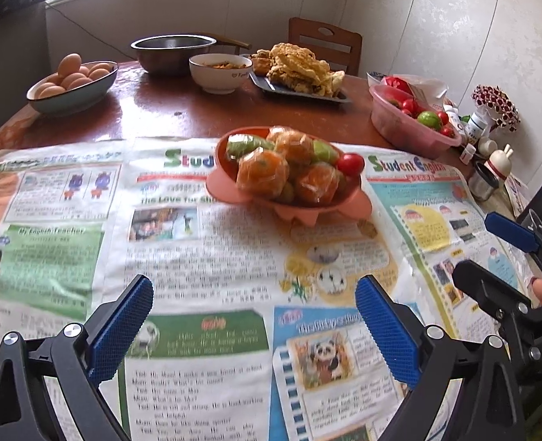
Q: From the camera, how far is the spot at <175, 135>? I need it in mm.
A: approx. 293 millimetres
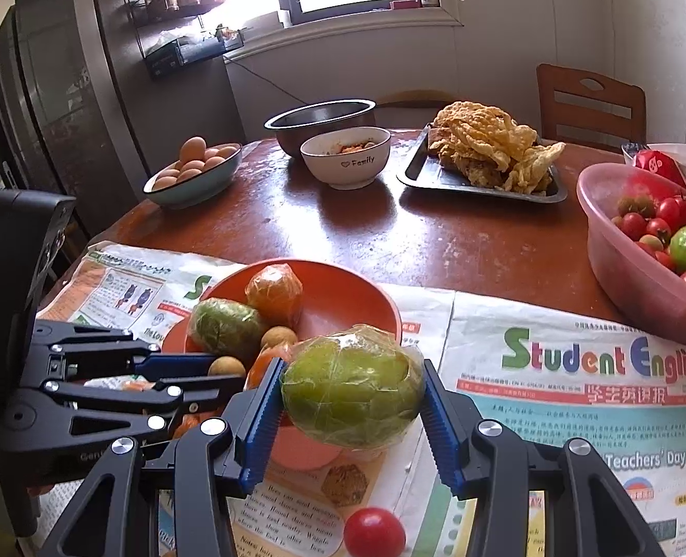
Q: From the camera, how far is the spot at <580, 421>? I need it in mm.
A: approx. 133 millimetres
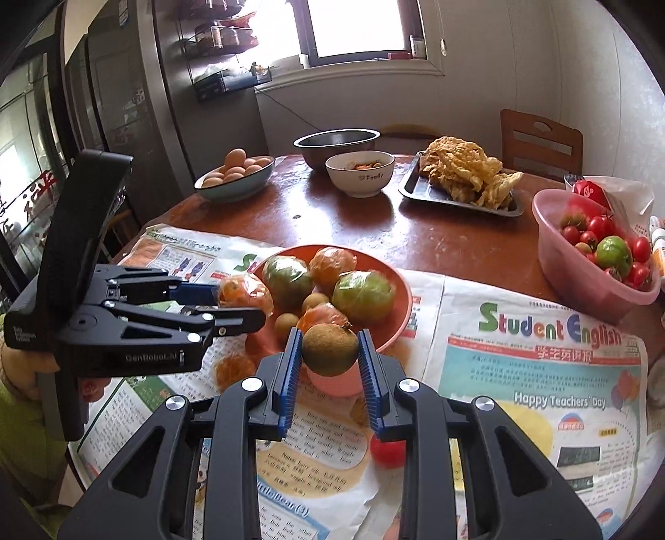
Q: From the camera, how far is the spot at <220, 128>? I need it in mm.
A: approx. 859 millimetres
